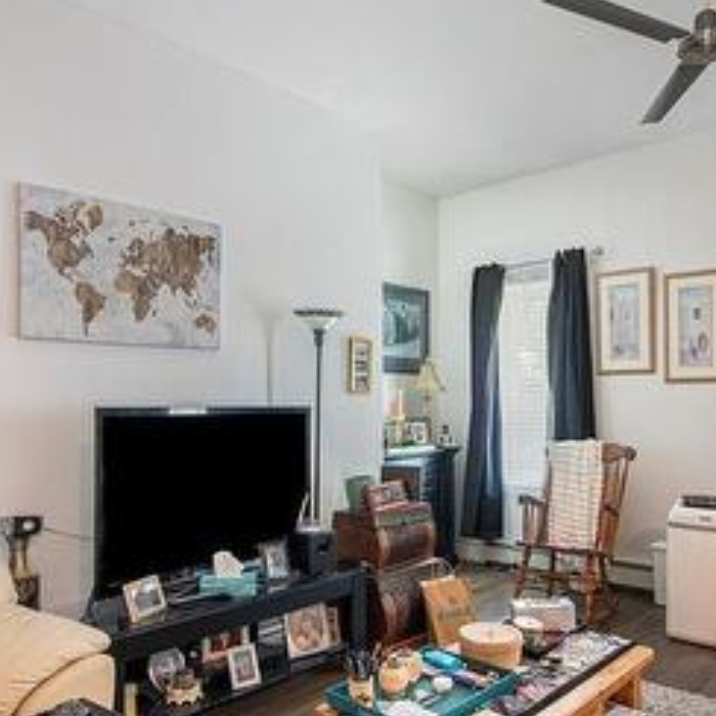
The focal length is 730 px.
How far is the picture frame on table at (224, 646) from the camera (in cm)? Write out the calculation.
Opposite edges: (201, 654), (250, 640)
True span ≈ 20.5 cm
Span in pixels = √((250 − 201)² + (654 − 640)²) = 51 px
Depth = focal length × true span ÷ span in pixels = 730 × 20.5 ÷ 51 = 293.4 cm
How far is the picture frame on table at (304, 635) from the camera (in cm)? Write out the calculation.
Opposite edges: (308, 607), (308, 657)
True span ≈ 21.5 cm
Span in pixels = 657 − 607 = 50 px
Depth = focal length × true span ÷ span in pixels = 730 × 21.5 ÷ 50 = 313.9 cm
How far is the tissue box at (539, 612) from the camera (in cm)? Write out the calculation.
Opposite edges: (510, 614), (577, 614)
True span ≈ 21.9 cm
Span in pixels = 577 − 510 = 67 px
Depth = focal length × true span ÷ span in pixels = 730 × 21.9 ÷ 67 = 238.6 cm
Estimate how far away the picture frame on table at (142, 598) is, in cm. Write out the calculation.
Opposite edges: (124, 605), (165, 593)
True span ≈ 15.3 cm
Span in pixels = √((165 − 124)² + (605 − 593)²) = 43 px
Depth = focal length × true span ÷ span in pixels = 730 × 15.3 ÷ 43 = 259.7 cm
